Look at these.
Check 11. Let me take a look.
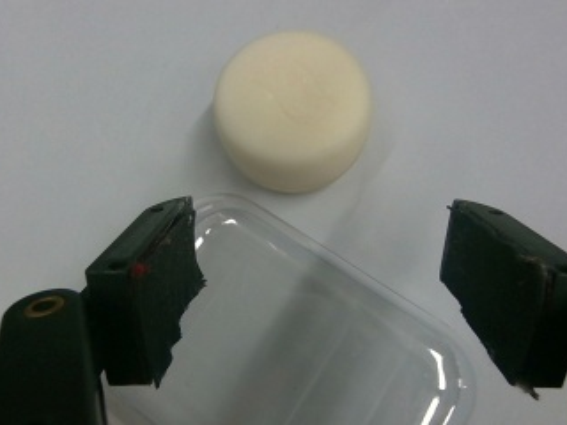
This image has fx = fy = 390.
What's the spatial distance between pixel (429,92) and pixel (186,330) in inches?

about 6.2 in

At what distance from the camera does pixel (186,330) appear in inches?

about 6.4 in

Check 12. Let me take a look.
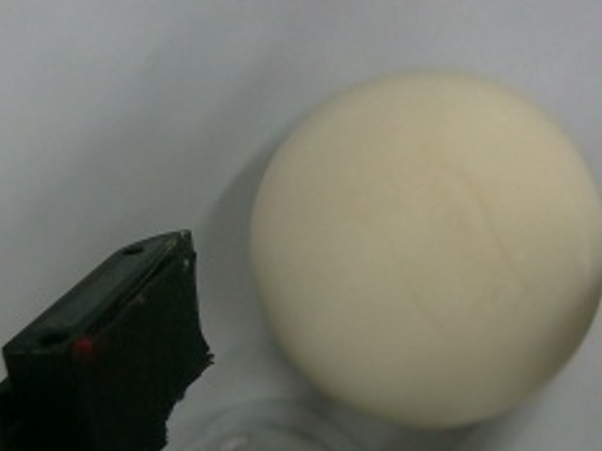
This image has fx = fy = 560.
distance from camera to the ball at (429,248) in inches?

about 3.7 in

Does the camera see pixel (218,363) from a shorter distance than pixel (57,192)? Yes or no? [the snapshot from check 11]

yes

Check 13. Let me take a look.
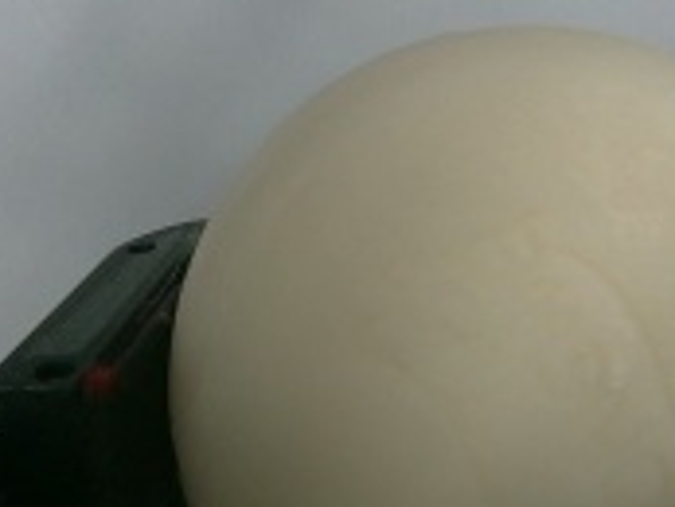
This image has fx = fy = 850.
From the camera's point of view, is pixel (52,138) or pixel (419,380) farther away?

pixel (52,138)

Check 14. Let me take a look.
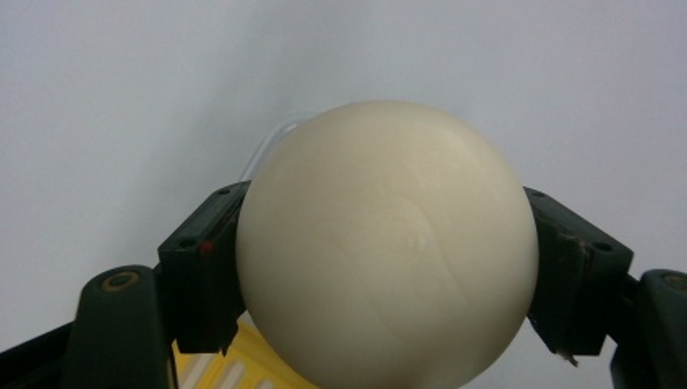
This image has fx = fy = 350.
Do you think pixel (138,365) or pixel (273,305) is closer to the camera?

pixel (138,365)

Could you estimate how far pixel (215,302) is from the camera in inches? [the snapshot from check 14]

about 2.8 in

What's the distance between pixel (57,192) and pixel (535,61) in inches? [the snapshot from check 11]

about 9.6 in

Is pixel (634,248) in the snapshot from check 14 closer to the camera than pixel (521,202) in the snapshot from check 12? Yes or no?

no

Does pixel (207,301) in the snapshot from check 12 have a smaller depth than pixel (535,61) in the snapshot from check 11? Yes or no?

yes

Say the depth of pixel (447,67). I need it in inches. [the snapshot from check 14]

about 7.0 in

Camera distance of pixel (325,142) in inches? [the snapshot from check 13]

about 2.9 in

